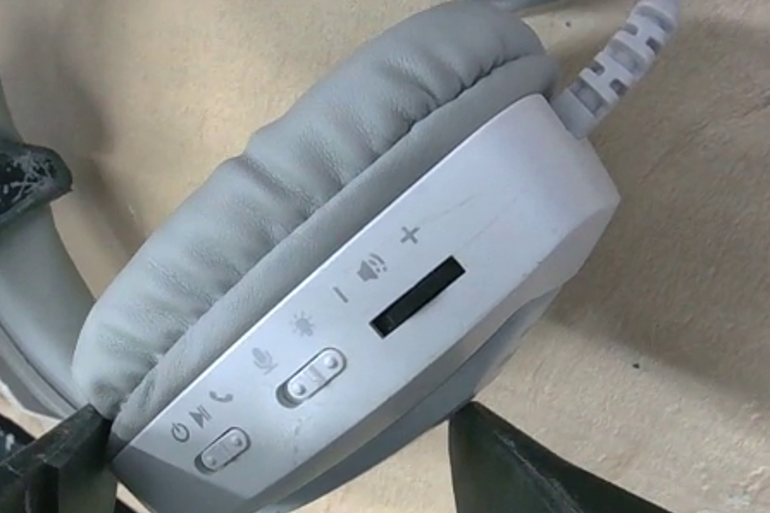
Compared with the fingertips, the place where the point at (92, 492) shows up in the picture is lower.
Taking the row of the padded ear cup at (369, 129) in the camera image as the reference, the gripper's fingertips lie below it.
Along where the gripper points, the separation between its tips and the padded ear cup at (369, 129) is 0.4in.
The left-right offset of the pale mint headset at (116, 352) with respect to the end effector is 1.1in to the left.
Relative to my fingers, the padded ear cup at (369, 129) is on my right.
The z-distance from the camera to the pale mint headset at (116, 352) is 4.9in.
